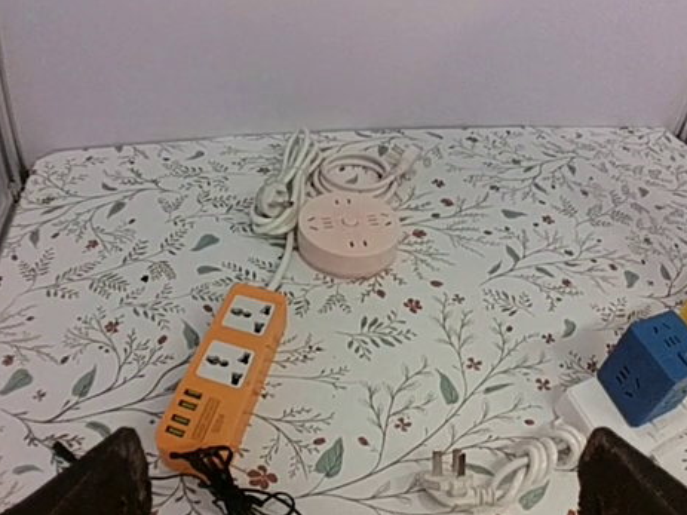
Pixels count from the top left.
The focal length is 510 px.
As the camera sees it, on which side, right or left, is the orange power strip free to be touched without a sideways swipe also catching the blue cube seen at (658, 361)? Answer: Left.
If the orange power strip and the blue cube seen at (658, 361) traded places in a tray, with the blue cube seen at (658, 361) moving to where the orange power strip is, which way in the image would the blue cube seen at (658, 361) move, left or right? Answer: Left.
